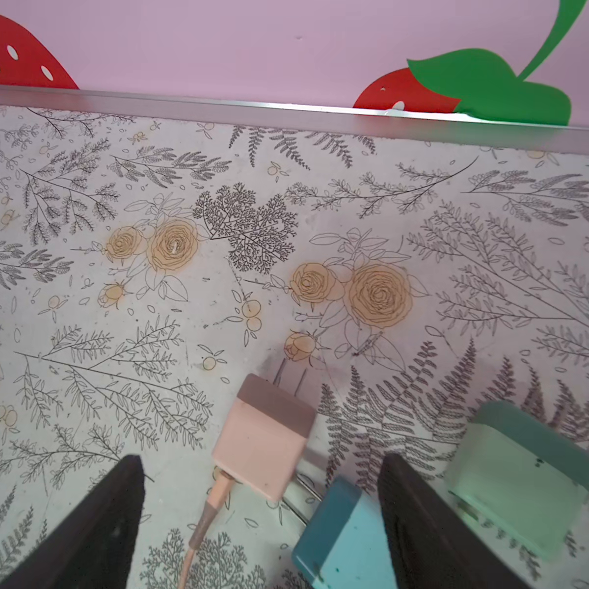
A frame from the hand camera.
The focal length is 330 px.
For the blue plug at column 343, row 535 and the green plug at column 520, row 485, the object closer to the fingertips of the gripper is the blue plug.
Between the pink plug at column 262, row 441 and the back wall rail at column 305, row 109, the object the gripper's fingertips would have to travel a shorter distance to reach is the pink plug.
